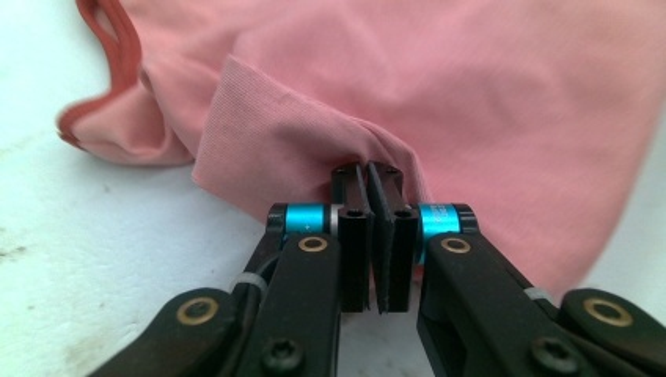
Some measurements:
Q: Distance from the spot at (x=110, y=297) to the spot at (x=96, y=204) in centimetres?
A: About 3.8 cm, straight-line.
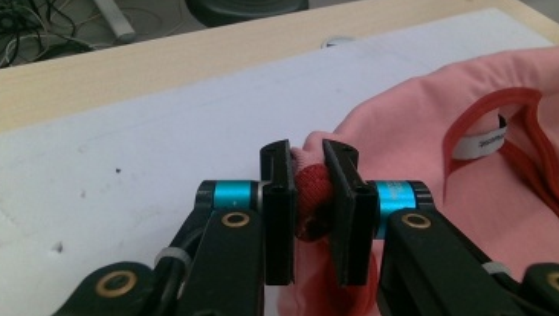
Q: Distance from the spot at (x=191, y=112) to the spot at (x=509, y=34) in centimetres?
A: About 39.2 cm, straight-line.
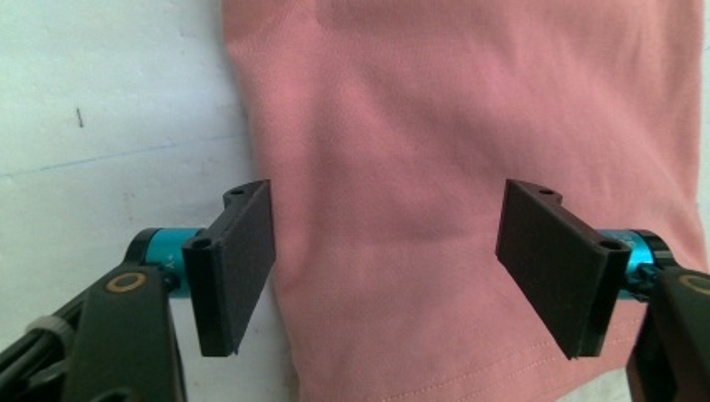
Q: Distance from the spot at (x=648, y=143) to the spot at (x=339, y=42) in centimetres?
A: About 15.9 cm, straight-line.
